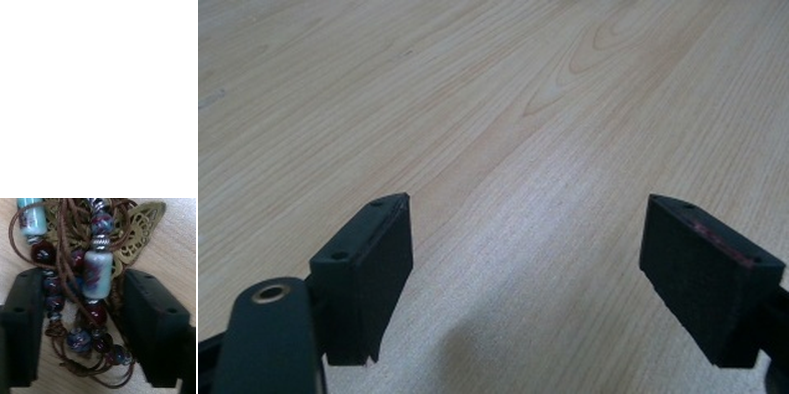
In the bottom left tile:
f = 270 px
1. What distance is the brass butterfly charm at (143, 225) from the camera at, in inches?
4.0
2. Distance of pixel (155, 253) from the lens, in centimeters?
10.9
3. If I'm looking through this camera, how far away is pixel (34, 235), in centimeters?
8.3
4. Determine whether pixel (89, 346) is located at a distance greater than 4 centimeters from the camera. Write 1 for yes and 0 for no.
1
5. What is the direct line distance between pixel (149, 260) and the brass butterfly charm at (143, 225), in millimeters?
14
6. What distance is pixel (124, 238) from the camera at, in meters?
0.099
